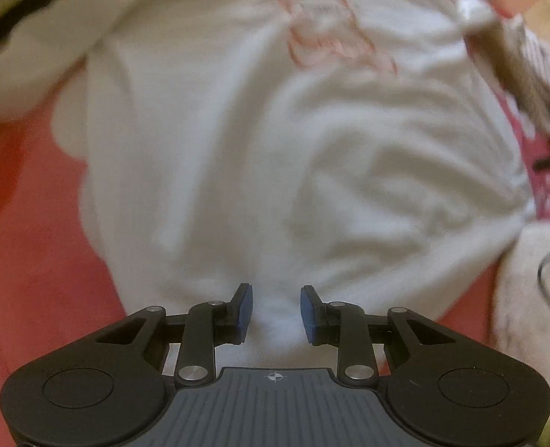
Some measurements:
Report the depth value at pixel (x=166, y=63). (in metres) 0.199 metres, roughly.
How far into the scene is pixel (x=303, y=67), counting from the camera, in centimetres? Its depth is about 22.3 centimetres.
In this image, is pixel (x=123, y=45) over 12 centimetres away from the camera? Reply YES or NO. YES
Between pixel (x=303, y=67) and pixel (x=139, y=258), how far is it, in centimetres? approx 20.4 centimetres
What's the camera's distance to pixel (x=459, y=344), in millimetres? Maybe 66 millimetres.
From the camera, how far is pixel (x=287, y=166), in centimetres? Roughly 19.3 centimetres from the viewpoint.
